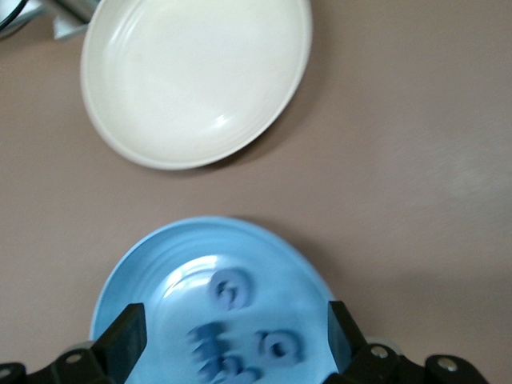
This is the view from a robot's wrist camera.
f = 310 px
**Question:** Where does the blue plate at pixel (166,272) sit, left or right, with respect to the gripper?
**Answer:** That's left.

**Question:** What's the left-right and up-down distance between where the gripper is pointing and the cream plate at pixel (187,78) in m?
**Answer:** 0.050m left and 0.148m up to line up with the cream plate at pixel (187,78).

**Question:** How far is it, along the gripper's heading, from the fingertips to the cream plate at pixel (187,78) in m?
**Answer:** The cream plate at pixel (187,78) is 0.127m ahead.

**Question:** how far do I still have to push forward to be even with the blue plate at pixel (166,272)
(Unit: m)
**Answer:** 0.079m along the approach axis.

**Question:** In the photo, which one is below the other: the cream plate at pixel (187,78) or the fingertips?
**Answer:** The fingertips appear below the cream plate at pixel (187,78) in the photo.

